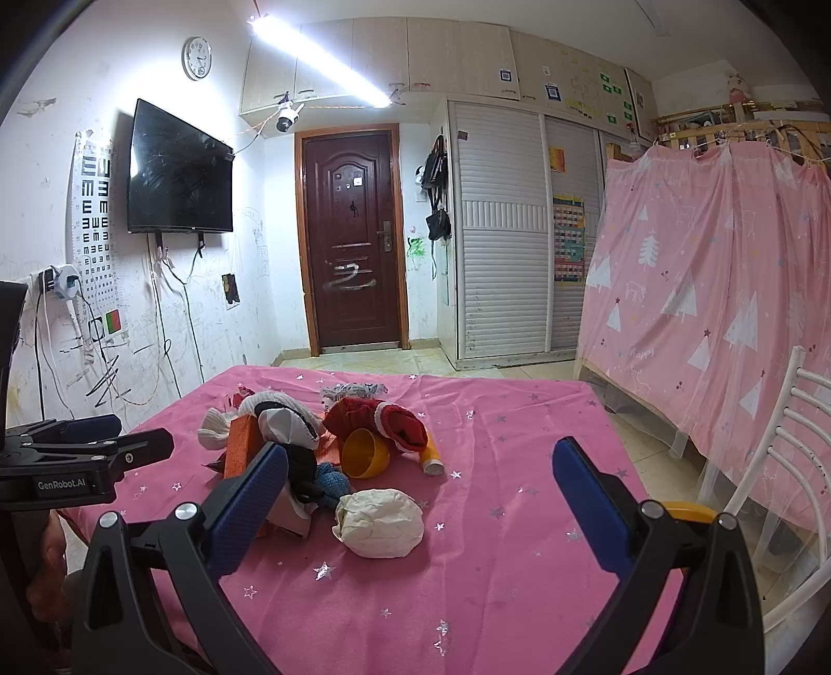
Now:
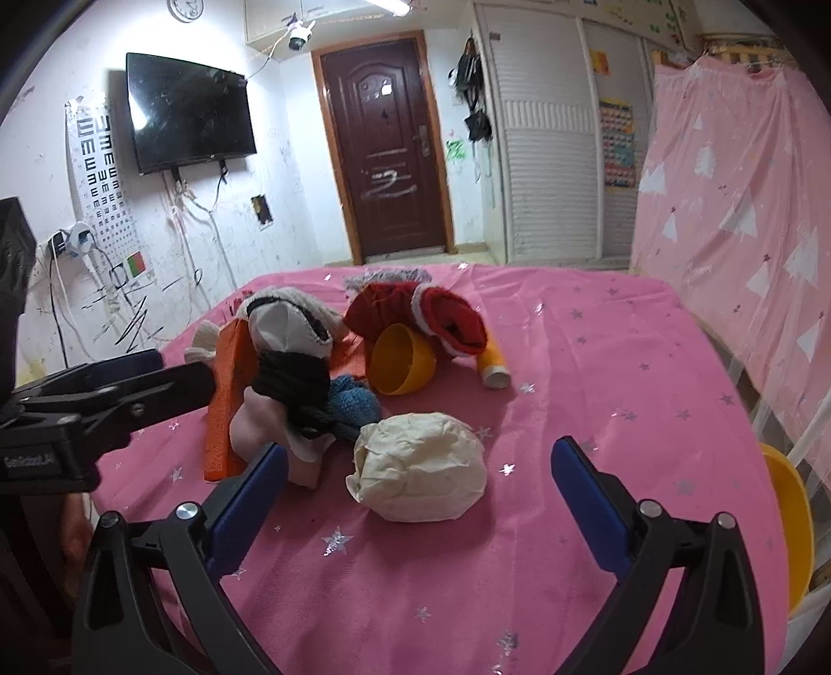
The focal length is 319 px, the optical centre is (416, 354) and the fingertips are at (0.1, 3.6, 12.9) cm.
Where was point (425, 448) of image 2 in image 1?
[384, 509]
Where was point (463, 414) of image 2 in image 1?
[408, 491]
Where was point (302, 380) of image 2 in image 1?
[299, 464]
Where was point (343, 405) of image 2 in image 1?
[326, 483]
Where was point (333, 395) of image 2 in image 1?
[319, 475]
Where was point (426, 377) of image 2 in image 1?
[382, 466]
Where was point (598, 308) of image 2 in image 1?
[519, 411]
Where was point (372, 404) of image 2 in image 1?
[345, 483]
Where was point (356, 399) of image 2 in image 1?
[335, 479]
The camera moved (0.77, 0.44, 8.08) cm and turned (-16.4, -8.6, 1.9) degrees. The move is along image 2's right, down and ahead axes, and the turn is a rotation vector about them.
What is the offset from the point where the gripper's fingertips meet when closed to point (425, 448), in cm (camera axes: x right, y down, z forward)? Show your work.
Same point in image 1: (384, 509)
Lens distortion: too large to triangulate
Estimated depth: about 11.5 cm
Right of the camera = (x - centre x) * depth / focal length = (425 - 416) * 11.5 / 319 = 0.3 cm
Down from the camera = (y - centre y) * depth / focal length = (448 - 354) * 11.5 / 319 = 3.4 cm
Offset = (right, down, depth) - fingertips = (0.3, 3.4, 11.5) - (0.1, 3.6, 12.9) = (0.2, -0.2, -1.4) cm
Between the fingers? yes
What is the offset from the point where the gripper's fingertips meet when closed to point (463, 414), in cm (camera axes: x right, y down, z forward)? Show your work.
Same point in image 1: (408, 491)
Lens distortion: too large to triangulate
Estimated depth: about 17.6 cm
Right of the camera = (x - centre x) * depth / focal length = (463 - 416) * 17.6 / 319 = 2.6 cm
Down from the camera = (y - centre y) * depth / focal length = (414 - 354) * 17.6 / 319 = 3.3 cm
Offset = (right, down, depth) - fingertips = (2.6, 3.3, 17.6) - (0.1, 3.6, 12.9) = (2.5, -0.3, 4.7) cm
Between the fingers? no
